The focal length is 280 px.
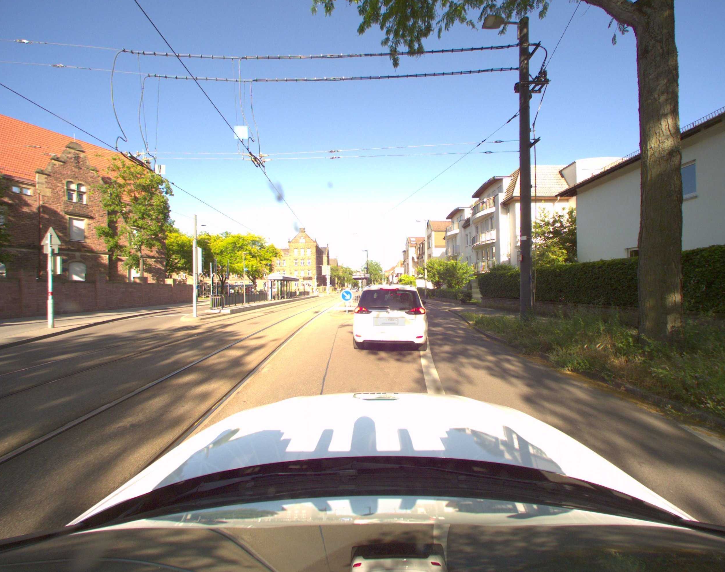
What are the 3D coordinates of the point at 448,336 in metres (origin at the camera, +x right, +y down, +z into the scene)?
(2.78, 1.59, 8.87)

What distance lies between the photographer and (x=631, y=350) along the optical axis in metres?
4.41

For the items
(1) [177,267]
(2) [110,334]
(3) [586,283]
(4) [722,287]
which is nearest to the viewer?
(4) [722,287]

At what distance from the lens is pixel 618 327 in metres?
5.17

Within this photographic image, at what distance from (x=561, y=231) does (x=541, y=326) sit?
16.7 meters

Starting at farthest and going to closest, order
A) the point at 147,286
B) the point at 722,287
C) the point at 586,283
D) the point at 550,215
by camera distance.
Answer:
the point at 147,286
the point at 550,215
the point at 586,283
the point at 722,287

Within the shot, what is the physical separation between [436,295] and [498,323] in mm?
22340

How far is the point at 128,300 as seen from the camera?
24.0m

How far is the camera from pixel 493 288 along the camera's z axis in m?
16.8

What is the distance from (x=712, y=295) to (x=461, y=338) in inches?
226

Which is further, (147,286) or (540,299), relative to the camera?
(147,286)

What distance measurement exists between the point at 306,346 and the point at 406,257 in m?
65.6

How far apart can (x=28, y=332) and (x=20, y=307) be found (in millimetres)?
7880

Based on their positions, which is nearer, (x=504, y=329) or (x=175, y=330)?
(x=504, y=329)

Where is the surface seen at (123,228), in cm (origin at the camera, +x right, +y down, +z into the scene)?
(-2685, -646, 3259)

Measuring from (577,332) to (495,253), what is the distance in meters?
21.5

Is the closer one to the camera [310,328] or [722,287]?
[722,287]

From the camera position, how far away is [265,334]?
374 inches

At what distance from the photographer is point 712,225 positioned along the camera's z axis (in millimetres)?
9938

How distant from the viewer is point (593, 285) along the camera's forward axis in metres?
9.47

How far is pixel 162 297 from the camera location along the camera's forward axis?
94.4 feet

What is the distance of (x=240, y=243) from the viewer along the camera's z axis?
5322 centimetres

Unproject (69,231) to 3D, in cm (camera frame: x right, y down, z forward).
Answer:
(-3151, -587, 3140)
